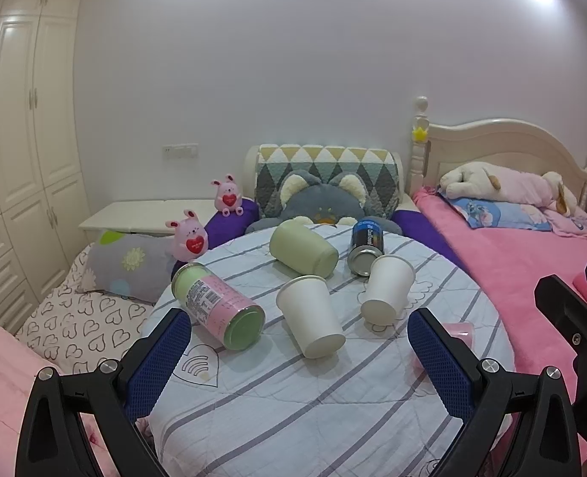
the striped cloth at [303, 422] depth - 218 mm
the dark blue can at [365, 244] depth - 422 mm
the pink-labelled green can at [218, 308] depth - 290 mm
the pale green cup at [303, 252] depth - 424 mm
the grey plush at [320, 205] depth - 1035 mm
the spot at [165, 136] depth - 1308 mm
